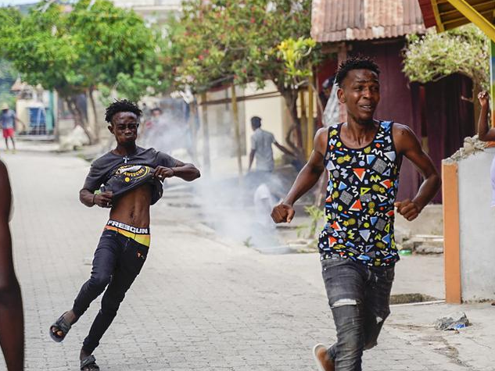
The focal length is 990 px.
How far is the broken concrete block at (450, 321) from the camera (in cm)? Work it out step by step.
Opposite edges: (434, 326), (469, 319)
Physical size: about 29.3 cm
Size in the image = sqrt((469 - 434)^2 + (326 - 319)^2) = 36 px
Depth = focal length * physical size / size in the image = 990 * 29.3 / 36 = 805.8 cm
